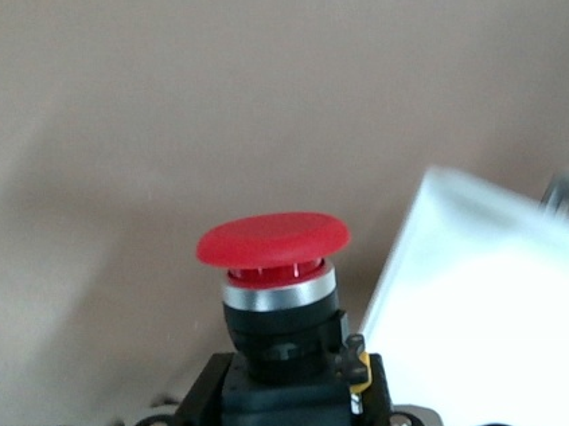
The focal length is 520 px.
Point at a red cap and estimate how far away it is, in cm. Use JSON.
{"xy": [273, 238], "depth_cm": 13.2}
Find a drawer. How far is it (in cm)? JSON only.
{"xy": [541, 336], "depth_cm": 25.5}
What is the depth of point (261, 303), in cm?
12.9
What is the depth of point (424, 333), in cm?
25.6
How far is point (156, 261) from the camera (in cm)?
40.5
